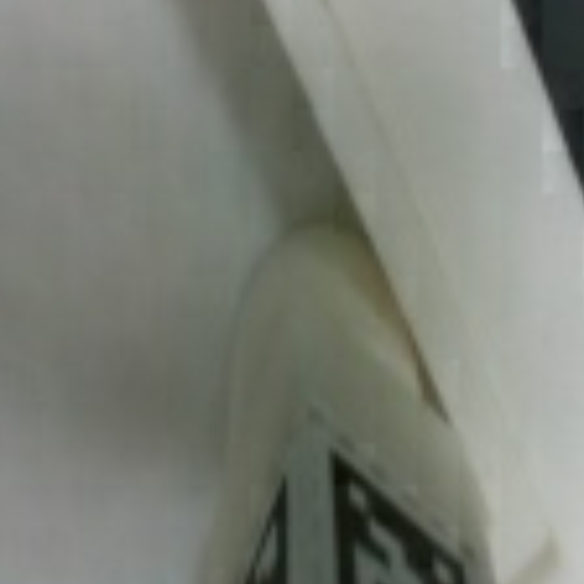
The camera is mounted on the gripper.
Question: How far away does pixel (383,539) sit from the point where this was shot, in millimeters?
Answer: about 95 millimeters

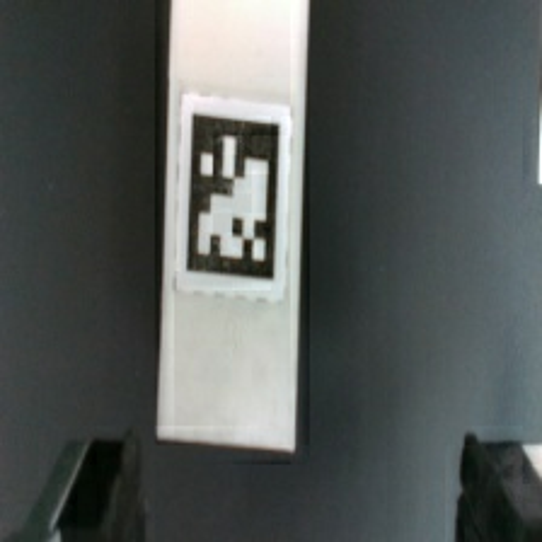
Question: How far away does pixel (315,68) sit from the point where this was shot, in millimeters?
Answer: about 117 millimeters

